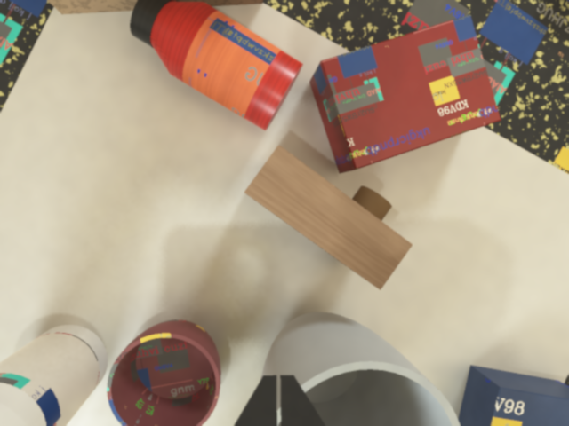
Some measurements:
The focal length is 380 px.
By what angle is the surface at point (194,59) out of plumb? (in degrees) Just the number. 56
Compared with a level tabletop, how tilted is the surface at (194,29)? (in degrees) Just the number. 1
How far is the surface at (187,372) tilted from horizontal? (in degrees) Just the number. 0
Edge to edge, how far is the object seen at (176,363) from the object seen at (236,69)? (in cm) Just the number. 13.3
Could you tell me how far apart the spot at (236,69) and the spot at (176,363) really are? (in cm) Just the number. 19.5
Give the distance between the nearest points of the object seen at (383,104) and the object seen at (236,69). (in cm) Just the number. 0.9
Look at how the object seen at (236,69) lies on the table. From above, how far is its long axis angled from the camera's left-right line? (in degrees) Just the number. 30
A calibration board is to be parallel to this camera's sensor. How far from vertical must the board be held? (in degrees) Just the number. 84
